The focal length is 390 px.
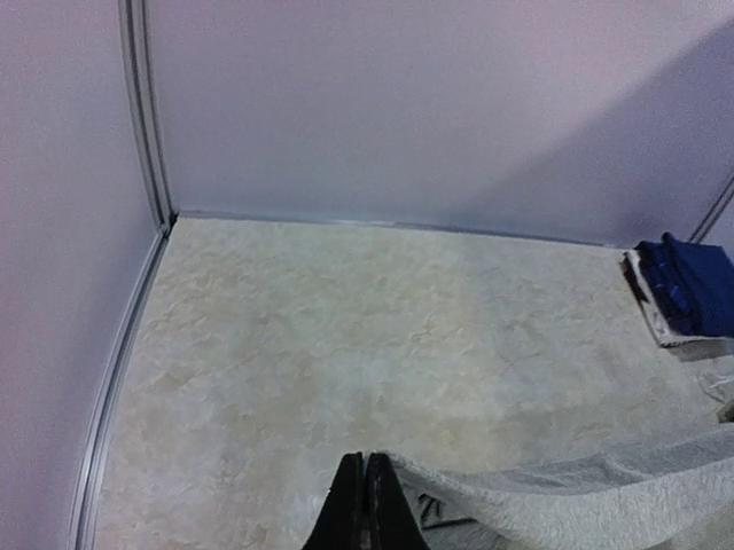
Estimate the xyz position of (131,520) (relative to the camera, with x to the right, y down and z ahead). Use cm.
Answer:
(-23.6, 25.5, 29.1)

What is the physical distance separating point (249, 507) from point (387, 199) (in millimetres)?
496

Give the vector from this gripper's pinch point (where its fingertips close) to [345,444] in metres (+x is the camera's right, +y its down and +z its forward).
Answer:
(-0.020, 0.138, 0.305)

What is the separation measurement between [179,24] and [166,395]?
18.50 inches

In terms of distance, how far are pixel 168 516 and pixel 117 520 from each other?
0.058 m

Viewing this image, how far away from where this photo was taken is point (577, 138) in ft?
1.861

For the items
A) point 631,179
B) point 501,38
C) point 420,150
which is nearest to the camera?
point 501,38

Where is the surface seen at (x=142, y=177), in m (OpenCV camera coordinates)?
(-0.348, -0.145, 0.537)

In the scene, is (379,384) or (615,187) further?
(615,187)

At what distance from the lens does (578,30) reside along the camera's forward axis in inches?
17.11

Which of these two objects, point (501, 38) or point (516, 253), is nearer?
point (501, 38)

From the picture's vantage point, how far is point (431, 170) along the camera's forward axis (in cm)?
60.8

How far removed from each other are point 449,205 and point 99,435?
0.628 m

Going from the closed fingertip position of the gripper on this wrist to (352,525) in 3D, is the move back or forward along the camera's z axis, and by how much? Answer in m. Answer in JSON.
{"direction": "back", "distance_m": 0.031}

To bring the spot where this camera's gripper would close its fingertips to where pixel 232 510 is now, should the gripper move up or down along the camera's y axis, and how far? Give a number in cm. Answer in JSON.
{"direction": "down", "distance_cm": 18.9}

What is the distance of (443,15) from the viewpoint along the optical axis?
431 mm

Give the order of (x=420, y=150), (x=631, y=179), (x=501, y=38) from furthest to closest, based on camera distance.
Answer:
1. (x=631, y=179)
2. (x=420, y=150)
3. (x=501, y=38)

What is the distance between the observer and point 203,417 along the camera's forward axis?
1.279 feet

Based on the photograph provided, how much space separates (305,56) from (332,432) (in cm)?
46.9

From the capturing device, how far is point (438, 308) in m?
0.550

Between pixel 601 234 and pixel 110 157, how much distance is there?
89.6cm

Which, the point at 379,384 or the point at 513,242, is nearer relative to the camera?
the point at 379,384

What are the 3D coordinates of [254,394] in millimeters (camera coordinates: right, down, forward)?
(-126, 144, 421)

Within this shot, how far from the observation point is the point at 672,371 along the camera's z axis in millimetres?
519

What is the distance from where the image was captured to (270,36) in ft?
1.441

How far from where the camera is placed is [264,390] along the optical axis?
1.402 feet

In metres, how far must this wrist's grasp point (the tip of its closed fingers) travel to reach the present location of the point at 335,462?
0.328
